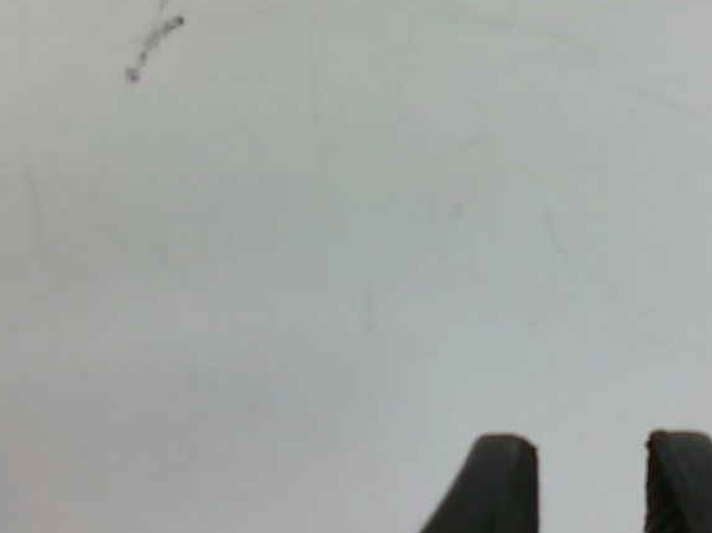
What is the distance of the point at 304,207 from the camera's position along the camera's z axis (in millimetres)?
220

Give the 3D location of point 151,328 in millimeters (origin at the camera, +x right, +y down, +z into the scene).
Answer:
(-40, 12, 239)

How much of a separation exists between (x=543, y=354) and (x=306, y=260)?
0.161 ft

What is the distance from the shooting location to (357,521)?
234mm

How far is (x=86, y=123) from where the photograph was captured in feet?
0.76

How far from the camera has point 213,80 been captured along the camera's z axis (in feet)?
0.72

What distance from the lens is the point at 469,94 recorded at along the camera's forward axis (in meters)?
0.20

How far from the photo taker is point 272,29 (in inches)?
8.38

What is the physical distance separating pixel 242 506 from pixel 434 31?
0.349 feet

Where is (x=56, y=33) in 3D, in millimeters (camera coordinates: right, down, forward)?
(-56, -45, 229)

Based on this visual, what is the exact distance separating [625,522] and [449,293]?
5.5 centimetres

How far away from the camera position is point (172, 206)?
0.23 meters

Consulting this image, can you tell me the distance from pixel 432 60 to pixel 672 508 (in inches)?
4.89

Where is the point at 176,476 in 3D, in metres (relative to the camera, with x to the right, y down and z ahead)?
(-0.036, 0.043, 0.246)

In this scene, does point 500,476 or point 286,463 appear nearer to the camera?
point 500,476

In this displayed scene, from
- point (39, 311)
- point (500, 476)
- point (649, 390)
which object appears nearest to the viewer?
point (500, 476)

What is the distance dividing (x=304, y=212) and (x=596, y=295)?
58 mm

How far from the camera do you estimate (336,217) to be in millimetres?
218

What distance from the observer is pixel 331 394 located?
0.750 ft

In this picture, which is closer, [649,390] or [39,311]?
[649,390]

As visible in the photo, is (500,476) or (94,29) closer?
(500,476)

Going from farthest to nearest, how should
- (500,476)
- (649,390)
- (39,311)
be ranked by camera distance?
(39,311) → (649,390) → (500,476)
